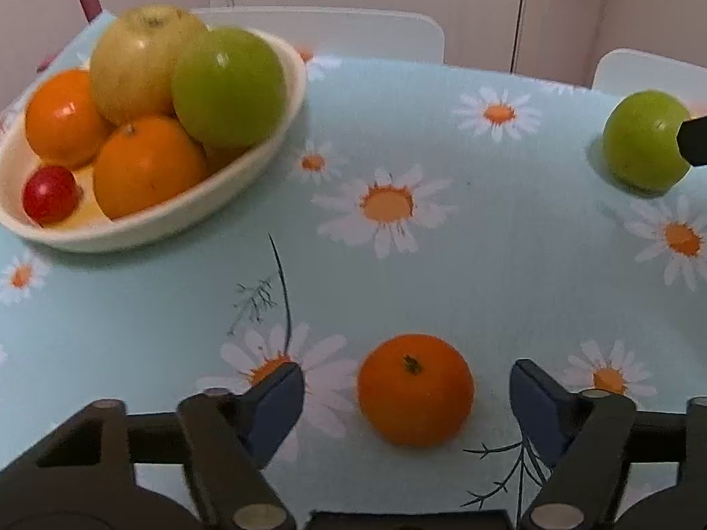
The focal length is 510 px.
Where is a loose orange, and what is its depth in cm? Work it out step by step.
Position in the image: (416, 388)
Endpoints: (356, 391), (475, 391)
Size in pixels = 475 - 356 = 119 px
Real size ≈ 3.9 cm
Depth = focal length · real size / size in pixels = 510 · 3.9 / 119 = 16.7 cm
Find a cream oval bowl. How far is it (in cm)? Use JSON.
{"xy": [145, 236], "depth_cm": 20.2}
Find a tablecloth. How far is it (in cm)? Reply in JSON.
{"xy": [450, 263], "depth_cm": 22.2}
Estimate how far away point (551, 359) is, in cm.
19.1
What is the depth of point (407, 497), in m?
0.16
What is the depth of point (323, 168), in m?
0.26
